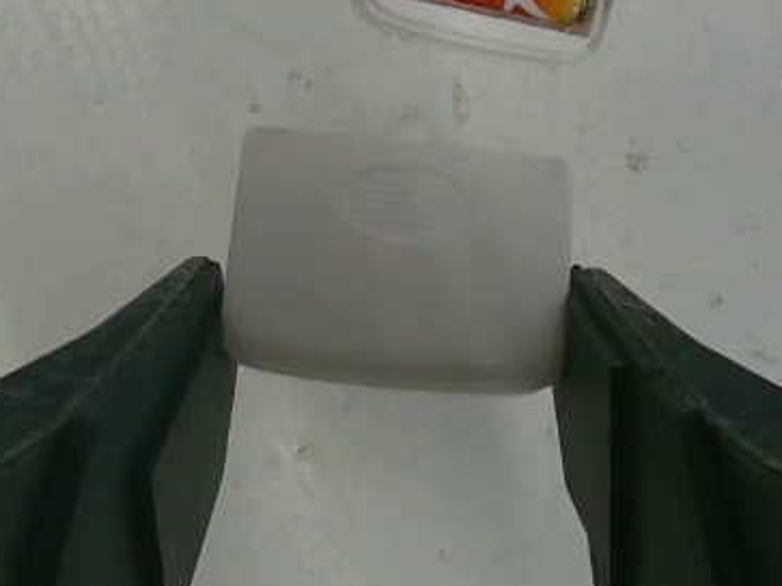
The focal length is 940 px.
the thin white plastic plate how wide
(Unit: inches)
1.9 inches
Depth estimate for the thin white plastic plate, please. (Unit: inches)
5.2 inches
